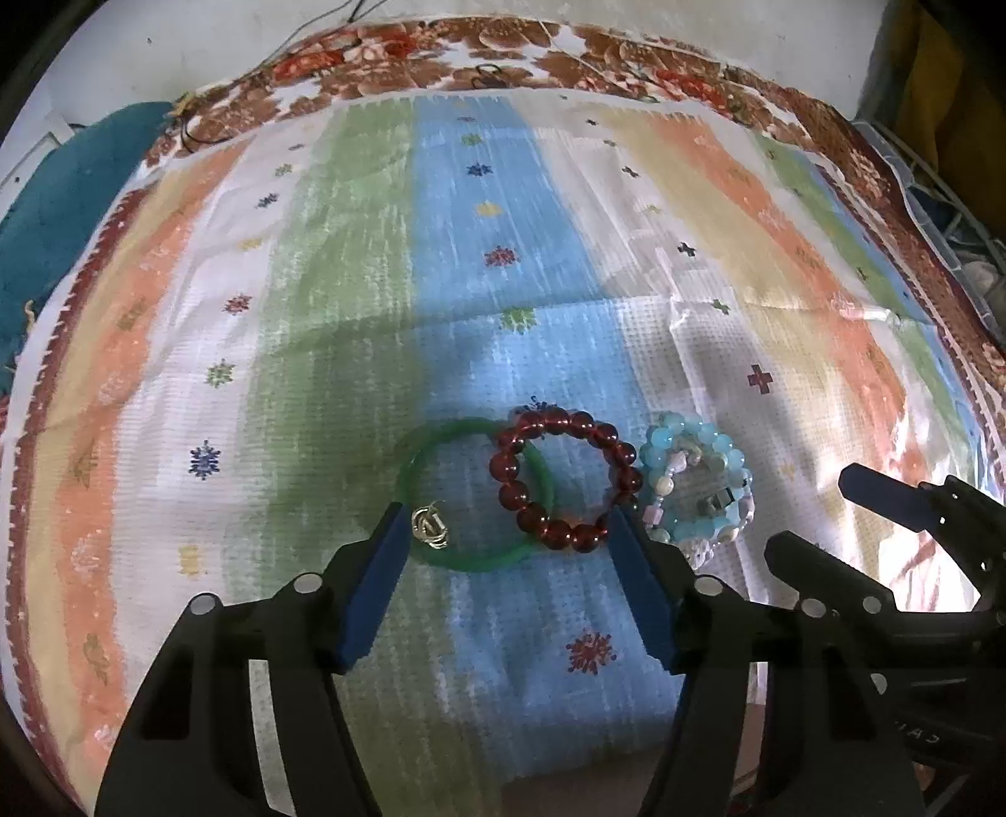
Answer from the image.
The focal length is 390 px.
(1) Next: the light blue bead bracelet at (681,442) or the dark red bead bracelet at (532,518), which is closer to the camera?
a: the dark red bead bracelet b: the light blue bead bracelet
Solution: a
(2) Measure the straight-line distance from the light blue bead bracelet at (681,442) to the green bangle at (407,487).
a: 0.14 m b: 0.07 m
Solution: a
